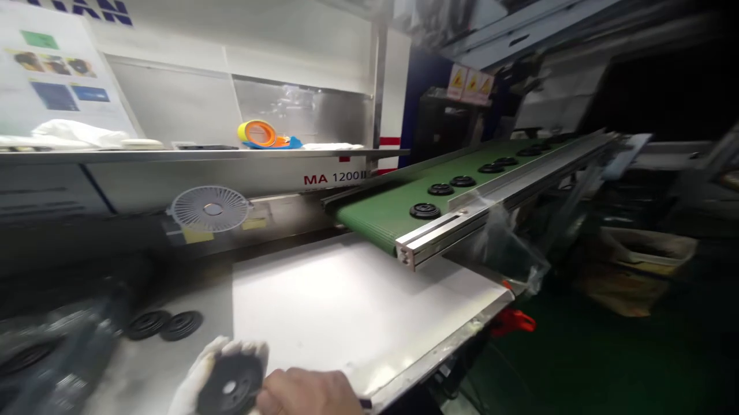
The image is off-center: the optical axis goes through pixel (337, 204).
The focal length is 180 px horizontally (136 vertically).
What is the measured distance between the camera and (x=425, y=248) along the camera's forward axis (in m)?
0.324

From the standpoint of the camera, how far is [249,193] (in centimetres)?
66.3

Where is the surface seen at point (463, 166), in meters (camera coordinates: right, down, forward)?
(0.478, -0.193, 0.689)

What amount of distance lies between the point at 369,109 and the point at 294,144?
348mm

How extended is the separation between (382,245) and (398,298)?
0.579 ft

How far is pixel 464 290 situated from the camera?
1.374ft

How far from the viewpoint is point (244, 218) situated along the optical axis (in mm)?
461

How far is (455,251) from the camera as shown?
1.894 ft

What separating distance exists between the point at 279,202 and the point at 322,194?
23.8 centimetres

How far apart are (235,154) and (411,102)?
32.16 inches

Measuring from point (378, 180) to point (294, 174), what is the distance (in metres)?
0.326

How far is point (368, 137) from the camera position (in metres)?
0.689

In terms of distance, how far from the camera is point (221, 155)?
52.6 cm

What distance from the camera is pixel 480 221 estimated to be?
40.0cm

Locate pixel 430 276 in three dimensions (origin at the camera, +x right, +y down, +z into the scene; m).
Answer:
(0.236, 0.243, 0.460)

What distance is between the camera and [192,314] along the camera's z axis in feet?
1.205

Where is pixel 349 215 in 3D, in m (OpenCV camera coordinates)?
(0.031, 0.039, 0.489)
